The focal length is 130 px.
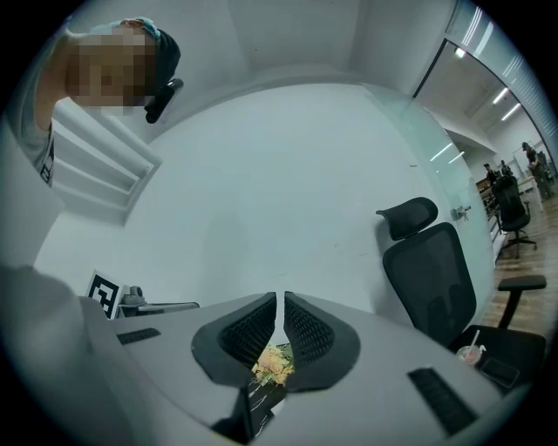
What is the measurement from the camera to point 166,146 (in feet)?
2.83

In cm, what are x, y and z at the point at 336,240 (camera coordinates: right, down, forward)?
(26.3, 7.4, 58.0)

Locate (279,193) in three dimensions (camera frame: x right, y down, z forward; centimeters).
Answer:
(0.1, -15.7, 65.6)

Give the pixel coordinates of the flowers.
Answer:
[273, 363]

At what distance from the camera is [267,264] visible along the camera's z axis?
585 millimetres

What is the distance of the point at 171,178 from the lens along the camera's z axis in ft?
2.50

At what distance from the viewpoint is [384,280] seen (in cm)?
51.4

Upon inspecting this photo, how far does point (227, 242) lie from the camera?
624 millimetres

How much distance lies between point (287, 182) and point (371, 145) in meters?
0.64

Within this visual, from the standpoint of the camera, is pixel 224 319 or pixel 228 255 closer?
pixel 224 319

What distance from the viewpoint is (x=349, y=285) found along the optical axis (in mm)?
530

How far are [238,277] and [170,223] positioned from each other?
21.80 inches

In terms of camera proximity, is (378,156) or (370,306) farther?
(378,156)

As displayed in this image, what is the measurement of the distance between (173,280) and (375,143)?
152.3cm

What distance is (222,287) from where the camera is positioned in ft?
1.89

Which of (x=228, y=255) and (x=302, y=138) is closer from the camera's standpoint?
(x=228, y=255)

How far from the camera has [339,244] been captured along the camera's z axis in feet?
1.89

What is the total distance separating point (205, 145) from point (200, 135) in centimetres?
17.0
